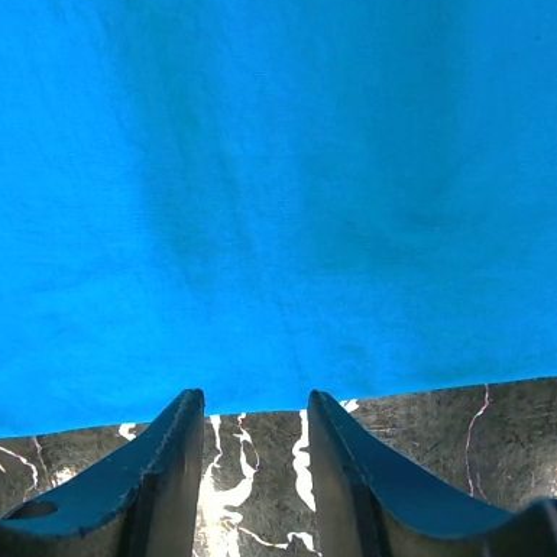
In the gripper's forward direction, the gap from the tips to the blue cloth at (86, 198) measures 2.5 inches.
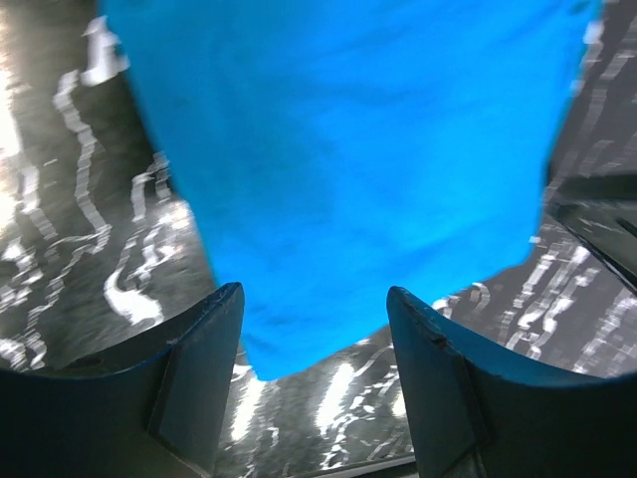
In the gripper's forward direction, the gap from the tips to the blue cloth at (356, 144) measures 2.5 inches.
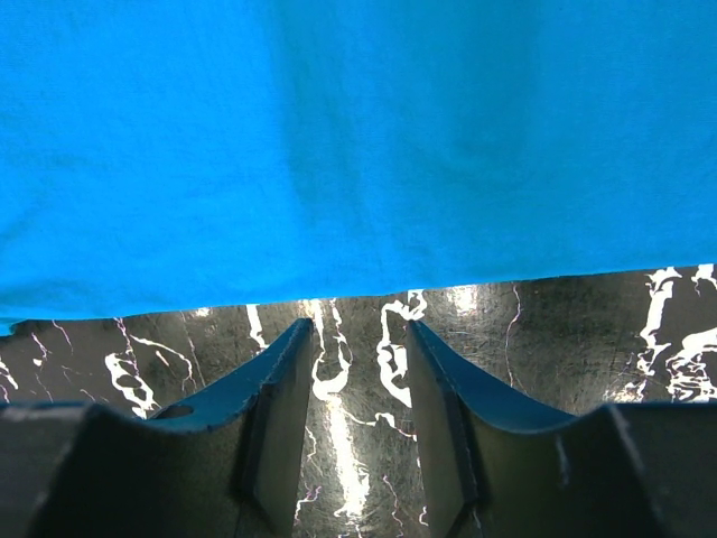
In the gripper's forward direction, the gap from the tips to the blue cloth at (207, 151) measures 3.1 inches.
